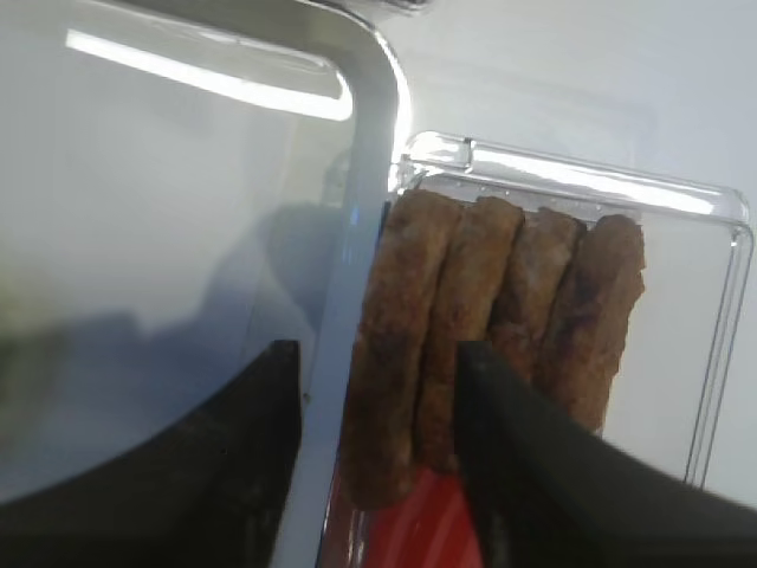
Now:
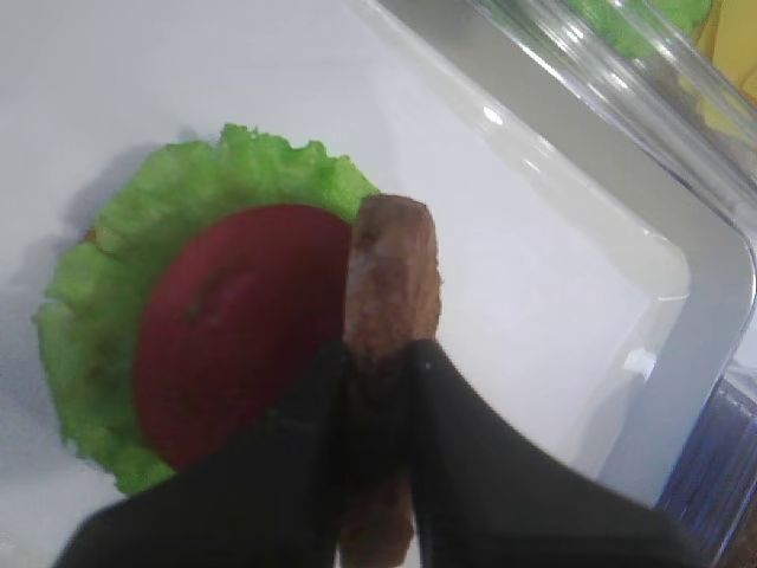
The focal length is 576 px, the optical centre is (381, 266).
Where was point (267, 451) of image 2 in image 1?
on the gripper
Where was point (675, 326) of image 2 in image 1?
[349, 155]
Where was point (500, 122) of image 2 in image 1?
out of view
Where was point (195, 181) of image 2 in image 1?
out of view
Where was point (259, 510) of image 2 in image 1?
on the gripper
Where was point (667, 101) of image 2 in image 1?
out of view
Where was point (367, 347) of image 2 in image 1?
moved
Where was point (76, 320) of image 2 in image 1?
out of view
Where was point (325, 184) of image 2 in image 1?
out of view
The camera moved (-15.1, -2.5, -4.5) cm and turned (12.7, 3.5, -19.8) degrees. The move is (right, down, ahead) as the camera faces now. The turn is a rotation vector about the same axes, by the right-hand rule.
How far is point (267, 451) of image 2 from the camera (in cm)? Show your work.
In image 1: it moves with the camera, so can't triangulate
Estimated depth ~ 7.5 cm
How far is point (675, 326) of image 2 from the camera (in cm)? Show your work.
In image 1: (349, 155)
Lens distortion: small
Without the rotation = (349, 155) rotated by (-12.7, -3.5, 19.8) degrees = (332, 271)
Shift in x = 332 - 675 = -343 px
Pixels from centre = 332 - 381 = -49 px
Depth = (focal length * move right - pixels from centre * move ahead) / shift = (576 * (-15.1) - (-49) * (-4.5)) / (-343) = (-8697.6 - 220.5) / (-343) = -8918.1 / (-343) = 26.0 cm
